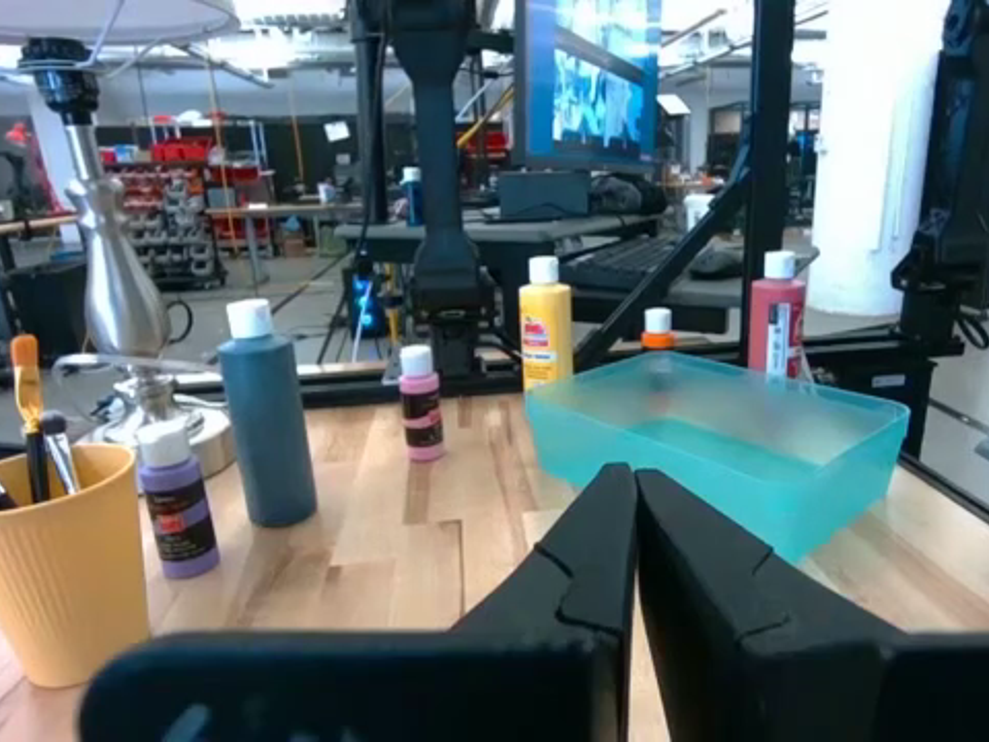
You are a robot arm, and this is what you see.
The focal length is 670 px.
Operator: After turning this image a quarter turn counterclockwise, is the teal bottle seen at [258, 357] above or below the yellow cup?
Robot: above
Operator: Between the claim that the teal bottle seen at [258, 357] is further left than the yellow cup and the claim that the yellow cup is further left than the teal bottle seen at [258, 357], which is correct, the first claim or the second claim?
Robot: the second claim
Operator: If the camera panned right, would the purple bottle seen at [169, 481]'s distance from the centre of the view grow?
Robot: yes
